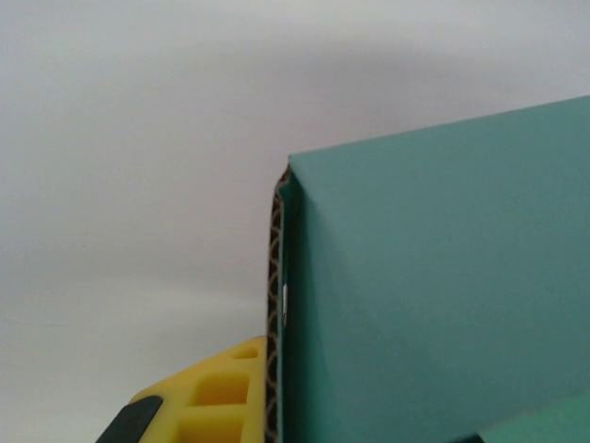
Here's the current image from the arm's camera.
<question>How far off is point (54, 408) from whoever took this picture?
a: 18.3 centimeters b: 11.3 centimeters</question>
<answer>a</answer>
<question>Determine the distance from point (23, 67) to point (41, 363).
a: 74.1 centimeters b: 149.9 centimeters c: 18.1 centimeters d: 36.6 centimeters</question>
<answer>c</answer>
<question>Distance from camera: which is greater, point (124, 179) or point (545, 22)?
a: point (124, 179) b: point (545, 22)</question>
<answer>b</answer>
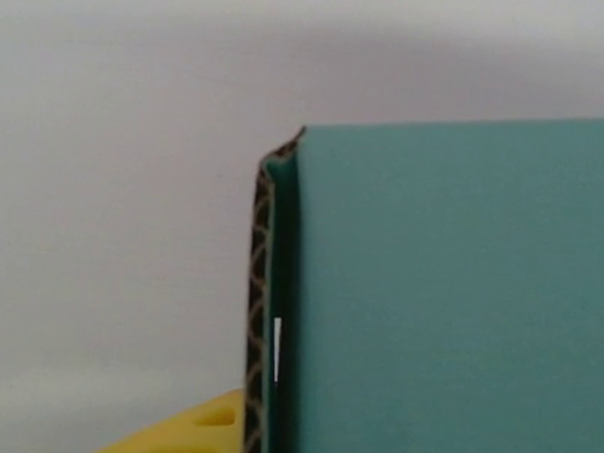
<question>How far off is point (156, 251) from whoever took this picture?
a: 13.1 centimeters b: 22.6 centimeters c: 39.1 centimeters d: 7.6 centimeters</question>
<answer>b</answer>
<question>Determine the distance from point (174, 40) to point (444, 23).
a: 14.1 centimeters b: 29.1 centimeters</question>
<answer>a</answer>
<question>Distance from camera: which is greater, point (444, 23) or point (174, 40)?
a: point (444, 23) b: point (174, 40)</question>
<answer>a</answer>
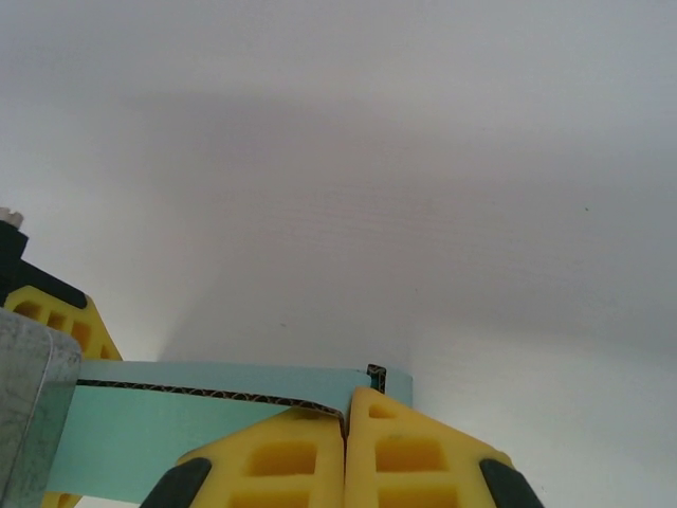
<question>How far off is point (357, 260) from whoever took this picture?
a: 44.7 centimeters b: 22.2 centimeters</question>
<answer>b</answer>
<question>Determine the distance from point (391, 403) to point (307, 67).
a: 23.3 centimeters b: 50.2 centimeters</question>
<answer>a</answer>
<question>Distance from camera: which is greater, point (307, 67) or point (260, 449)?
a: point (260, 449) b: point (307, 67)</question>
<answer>b</answer>
